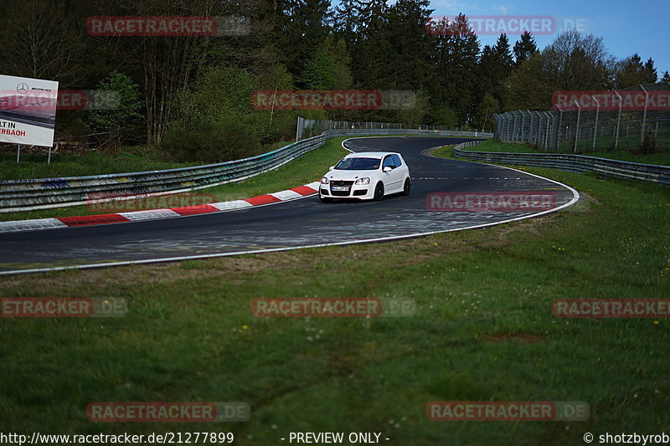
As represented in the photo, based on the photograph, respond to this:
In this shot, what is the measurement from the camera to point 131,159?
31.3 m

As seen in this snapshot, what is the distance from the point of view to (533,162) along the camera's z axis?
123 feet

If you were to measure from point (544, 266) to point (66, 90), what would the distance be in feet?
125

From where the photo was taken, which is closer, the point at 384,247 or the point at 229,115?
the point at 384,247

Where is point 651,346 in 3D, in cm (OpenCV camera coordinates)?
(339, 133, 669)

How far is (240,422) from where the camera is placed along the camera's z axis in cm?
436

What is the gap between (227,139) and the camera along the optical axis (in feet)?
91.5

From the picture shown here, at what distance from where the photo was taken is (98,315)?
21.5ft

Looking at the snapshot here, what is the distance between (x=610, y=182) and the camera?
26.1 m

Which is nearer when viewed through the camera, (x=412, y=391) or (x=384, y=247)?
(x=412, y=391)

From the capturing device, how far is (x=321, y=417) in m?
4.41

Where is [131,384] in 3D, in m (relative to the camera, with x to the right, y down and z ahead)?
(-1.60, 1.27, 4.91)

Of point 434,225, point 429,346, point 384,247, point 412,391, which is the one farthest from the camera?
point 434,225

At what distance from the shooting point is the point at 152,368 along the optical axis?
5156 millimetres

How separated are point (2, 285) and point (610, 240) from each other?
11.0 metres

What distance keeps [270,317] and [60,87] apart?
3843 centimetres

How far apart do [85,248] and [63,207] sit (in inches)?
250

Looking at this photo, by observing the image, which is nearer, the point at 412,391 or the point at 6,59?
the point at 412,391

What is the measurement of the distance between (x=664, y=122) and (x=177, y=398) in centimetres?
3017

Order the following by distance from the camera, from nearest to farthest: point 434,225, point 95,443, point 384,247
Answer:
point 95,443 < point 384,247 < point 434,225

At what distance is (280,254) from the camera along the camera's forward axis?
33.7 ft

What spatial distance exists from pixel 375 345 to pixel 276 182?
19206 mm

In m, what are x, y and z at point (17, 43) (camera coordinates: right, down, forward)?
(-18.21, -10.27, 35.81)
